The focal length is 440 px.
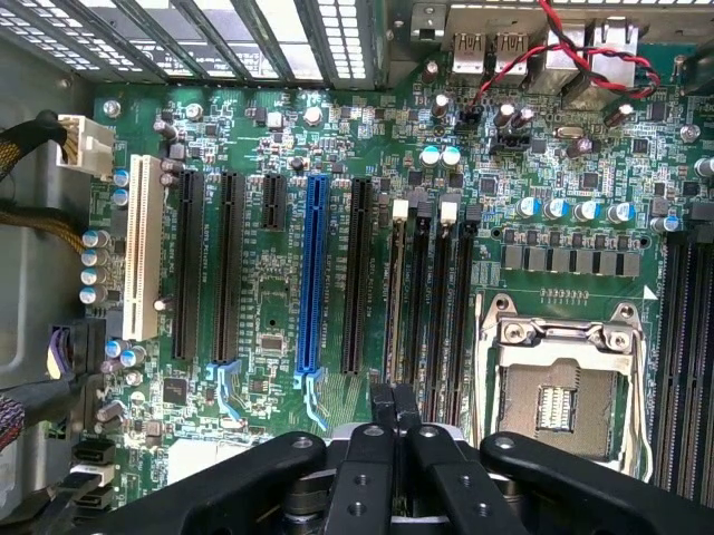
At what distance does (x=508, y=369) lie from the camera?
201mm

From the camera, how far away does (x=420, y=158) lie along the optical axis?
0.202 metres

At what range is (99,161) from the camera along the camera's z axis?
204 millimetres

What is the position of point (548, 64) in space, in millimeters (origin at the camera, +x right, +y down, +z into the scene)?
(76, -83, 172)

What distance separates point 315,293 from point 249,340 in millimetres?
42

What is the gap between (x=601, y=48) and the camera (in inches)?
6.54

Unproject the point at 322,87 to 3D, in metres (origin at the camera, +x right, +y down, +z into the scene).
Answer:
(-0.016, -0.088, 0.207)

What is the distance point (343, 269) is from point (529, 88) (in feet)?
0.383

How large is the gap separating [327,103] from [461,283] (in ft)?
0.346

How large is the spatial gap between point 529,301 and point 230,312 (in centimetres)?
14.0

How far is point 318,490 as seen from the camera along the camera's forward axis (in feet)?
0.323

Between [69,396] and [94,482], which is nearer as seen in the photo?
[69,396]

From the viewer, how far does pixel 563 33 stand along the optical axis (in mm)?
171

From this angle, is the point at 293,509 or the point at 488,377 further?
the point at 488,377

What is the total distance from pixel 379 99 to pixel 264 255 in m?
0.092

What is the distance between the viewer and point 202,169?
212mm

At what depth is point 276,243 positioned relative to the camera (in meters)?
0.211

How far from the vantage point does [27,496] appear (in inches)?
8.13

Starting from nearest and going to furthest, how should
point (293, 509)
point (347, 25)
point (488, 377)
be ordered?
point (293, 509)
point (347, 25)
point (488, 377)

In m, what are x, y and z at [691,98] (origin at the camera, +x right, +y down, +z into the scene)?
(0.151, -0.079, 0.196)

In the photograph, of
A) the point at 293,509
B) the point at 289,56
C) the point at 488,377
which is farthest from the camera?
the point at 488,377

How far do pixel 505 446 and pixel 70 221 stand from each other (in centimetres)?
21.1
